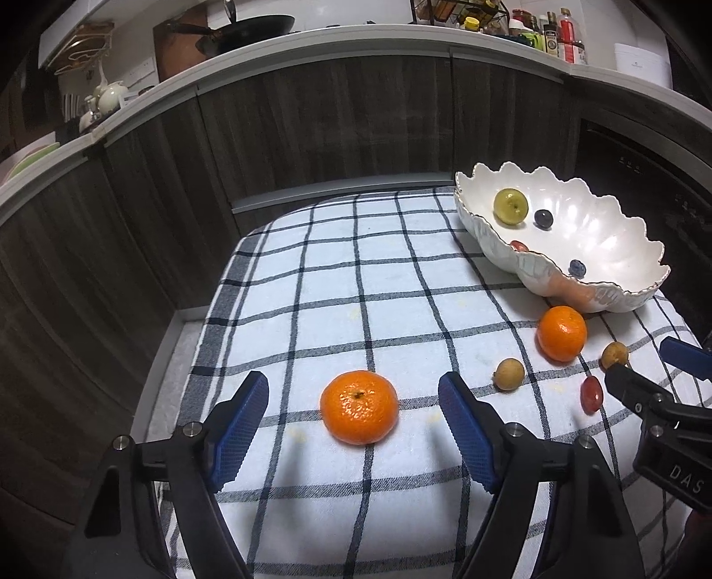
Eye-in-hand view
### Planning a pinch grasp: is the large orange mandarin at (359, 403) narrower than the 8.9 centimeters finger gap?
yes

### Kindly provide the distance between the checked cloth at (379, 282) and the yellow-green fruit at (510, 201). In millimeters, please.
About 201 millimeters.

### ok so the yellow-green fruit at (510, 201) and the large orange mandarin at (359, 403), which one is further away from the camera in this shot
I think the yellow-green fruit.

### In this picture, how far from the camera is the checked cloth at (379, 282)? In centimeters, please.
Approximately 26.2 centimeters.

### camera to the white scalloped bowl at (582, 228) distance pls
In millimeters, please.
I'd say 280 millimeters.

